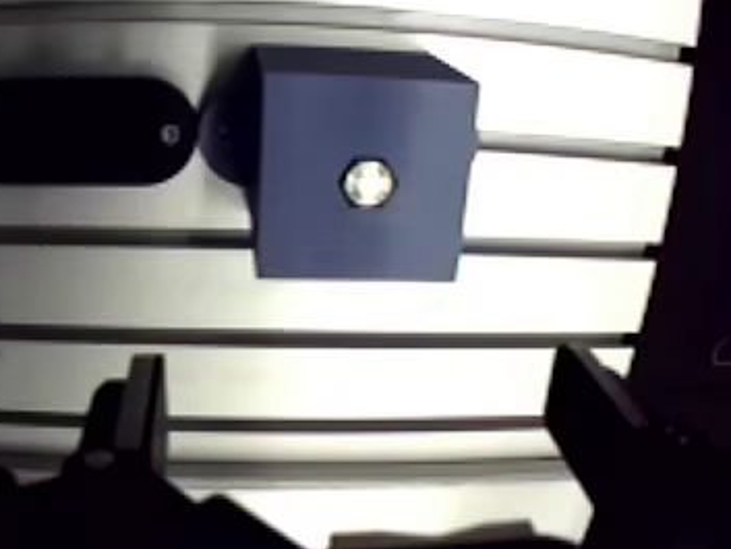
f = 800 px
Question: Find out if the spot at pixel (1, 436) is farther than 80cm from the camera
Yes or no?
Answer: no

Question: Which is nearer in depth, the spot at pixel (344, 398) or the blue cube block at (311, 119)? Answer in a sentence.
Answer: The blue cube block at (311, 119) sits closer.

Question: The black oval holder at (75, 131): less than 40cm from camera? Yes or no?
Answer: yes

